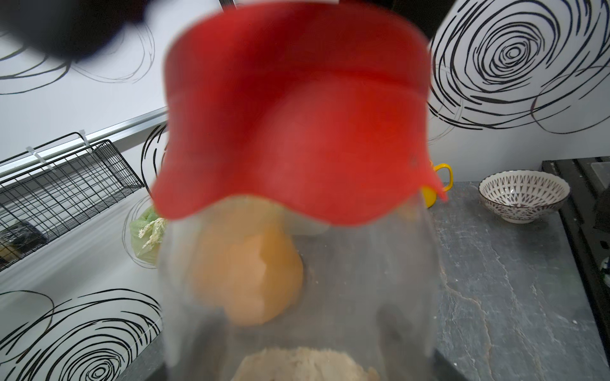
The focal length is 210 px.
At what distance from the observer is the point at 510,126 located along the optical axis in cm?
48.1

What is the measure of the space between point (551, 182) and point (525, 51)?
0.245 meters

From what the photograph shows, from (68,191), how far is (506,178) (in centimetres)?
86.1

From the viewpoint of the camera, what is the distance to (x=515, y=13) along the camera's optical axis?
0.399 m

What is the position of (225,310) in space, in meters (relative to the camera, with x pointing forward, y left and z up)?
(0.192, 0.070, -0.100)

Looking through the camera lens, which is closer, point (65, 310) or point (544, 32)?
point (544, 32)

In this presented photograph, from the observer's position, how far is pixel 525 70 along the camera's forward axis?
428 mm

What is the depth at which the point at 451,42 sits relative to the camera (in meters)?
0.464

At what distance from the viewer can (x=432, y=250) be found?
1.325 ft

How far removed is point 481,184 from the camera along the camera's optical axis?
0.419 metres

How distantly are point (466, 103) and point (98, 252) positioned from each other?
2.966 feet

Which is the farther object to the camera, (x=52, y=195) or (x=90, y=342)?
(x=90, y=342)

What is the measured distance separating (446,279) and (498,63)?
1.415 ft

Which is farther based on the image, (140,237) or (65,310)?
(65,310)

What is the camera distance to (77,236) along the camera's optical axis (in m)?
0.452

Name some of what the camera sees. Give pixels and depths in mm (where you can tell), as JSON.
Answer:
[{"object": "white patterned bowl", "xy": [525, 194], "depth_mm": 405}, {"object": "pale beige flaky oatmeal", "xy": [306, 363]}]

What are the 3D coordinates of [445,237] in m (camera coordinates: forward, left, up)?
(0.423, -0.283, -0.084)

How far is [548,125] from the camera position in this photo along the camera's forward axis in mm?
448
